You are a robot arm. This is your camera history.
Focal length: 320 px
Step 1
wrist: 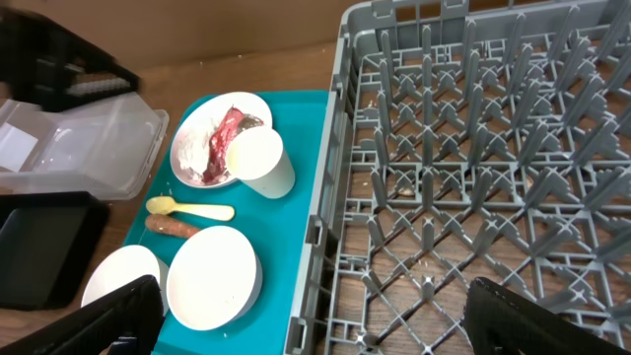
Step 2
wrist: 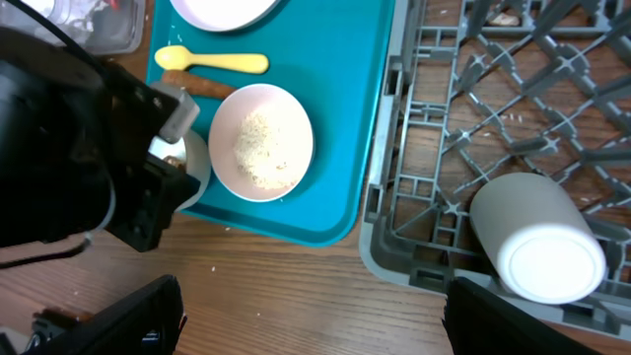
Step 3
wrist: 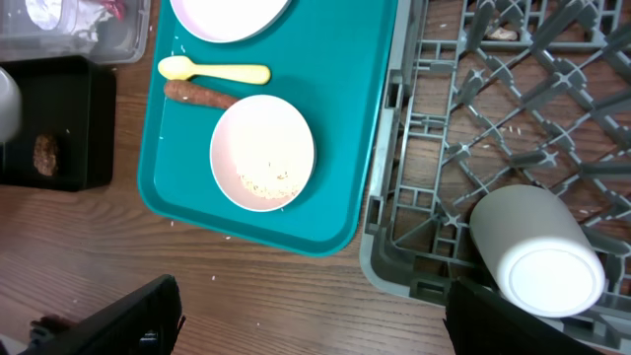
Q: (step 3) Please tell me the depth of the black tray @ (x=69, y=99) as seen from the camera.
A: 492 millimetres
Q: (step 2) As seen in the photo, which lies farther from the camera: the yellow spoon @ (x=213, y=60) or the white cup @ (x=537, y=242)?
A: the yellow spoon
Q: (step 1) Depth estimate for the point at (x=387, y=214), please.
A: 402 millimetres
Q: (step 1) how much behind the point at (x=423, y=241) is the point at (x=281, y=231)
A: 82 millimetres
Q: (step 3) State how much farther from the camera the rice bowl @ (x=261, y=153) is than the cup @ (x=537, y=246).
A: 167 millimetres
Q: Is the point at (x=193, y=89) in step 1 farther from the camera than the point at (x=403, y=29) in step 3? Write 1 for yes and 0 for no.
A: 1
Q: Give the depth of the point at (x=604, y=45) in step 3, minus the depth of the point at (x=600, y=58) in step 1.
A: -149 millimetres
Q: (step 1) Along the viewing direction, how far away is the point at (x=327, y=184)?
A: 355 millimetres
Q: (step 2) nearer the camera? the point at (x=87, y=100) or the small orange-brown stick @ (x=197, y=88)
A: the point at (x=87, y=100)
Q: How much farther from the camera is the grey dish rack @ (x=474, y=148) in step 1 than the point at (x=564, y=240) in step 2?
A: 183 millimetres
